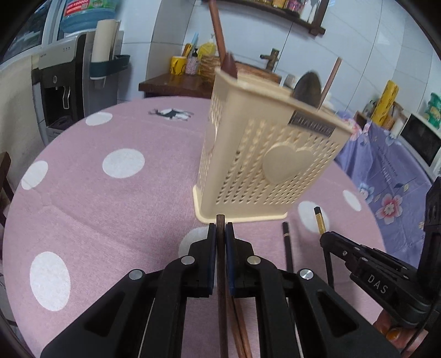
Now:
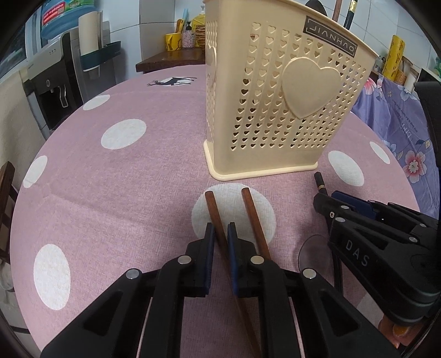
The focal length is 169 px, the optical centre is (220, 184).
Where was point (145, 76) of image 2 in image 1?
[147, 101]
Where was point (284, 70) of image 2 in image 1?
[266, 153]
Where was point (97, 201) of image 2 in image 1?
[98, 224]
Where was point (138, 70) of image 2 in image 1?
[140, 89]
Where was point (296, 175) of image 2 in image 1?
[266, 224]
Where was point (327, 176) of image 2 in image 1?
[294, 225]
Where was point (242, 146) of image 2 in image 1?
[225, 201]
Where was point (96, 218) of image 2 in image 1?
[97, 239]
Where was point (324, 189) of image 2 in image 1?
[288, 236]
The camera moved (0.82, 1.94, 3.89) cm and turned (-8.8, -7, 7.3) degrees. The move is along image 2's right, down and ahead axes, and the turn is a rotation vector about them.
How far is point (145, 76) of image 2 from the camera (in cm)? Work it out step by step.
In image 1: (147, 101)
Lens distortion: too large to triangulate
Depth ≈ 35.1 cm
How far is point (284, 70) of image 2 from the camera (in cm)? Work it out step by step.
In image 1: (266, 153)
Lens distortion: too large to triangulate
Depth ≈ 8.0 cm
